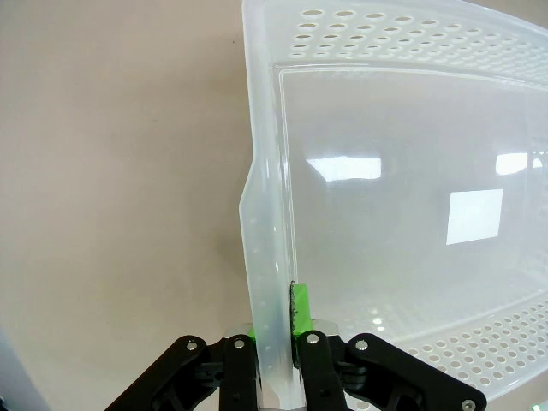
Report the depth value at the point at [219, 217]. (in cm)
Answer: ~20.2 centimetres
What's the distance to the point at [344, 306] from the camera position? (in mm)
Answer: ~207 millimetres
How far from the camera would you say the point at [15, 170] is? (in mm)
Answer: ~199 millimetres
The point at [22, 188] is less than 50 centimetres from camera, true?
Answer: yes
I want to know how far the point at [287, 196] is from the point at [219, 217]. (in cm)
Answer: ~4.9 centimetres
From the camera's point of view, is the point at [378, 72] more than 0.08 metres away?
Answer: yes
